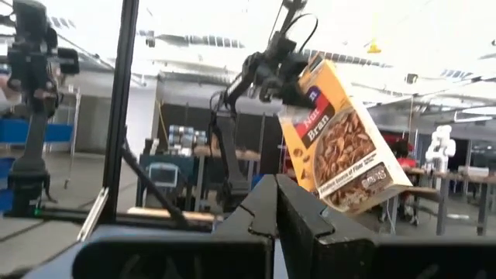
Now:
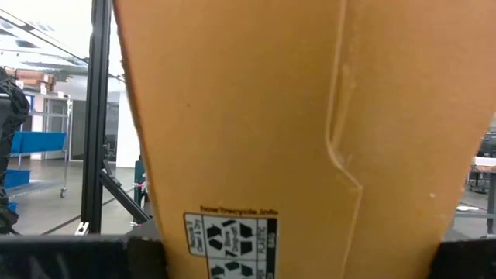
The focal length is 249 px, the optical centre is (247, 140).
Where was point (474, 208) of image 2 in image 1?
[465, 217]
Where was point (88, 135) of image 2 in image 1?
[112, 117]
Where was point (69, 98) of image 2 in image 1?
[78, 92]
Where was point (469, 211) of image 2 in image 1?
[460, 220]
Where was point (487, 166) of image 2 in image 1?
[480, 176]
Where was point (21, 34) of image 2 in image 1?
hidden
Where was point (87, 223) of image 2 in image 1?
[106, 191]
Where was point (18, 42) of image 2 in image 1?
hidden
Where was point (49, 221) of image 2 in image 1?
hidden
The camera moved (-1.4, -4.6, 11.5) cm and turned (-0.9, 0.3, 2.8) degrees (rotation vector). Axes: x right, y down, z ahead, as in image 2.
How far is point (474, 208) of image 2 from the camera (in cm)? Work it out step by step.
In image 1: (465, 217)
Lens distortion: small
Corrected for the turn = (465, 217) rotated by (0.9, -0.3, -2.8) degrees = (465, 202)
Shift in x = 465 − 474 = -9 px, too small to triangulate
Depth ≈ 326.3 cm
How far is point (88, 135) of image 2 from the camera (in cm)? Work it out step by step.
In image 1: (112, 117)
Lens distortion: small
Corrected for the turn = (112, 117) rotated by (0.9, -0.3, -2.8) degrees = (109, 120)
Shift in x = 109 − 88 = 21 px
Pixels from centre = 109 − 247 = -138 px
Depth = (focal length × move right − pixels from centre × move ahead) ÷ shift = (249 × (-1.4) − (-138) × 11.5) ÷ 21 = (-348.6 − (-1587)) ÷ 21 = 1238.4 ÷ 21 = 59.0 cm
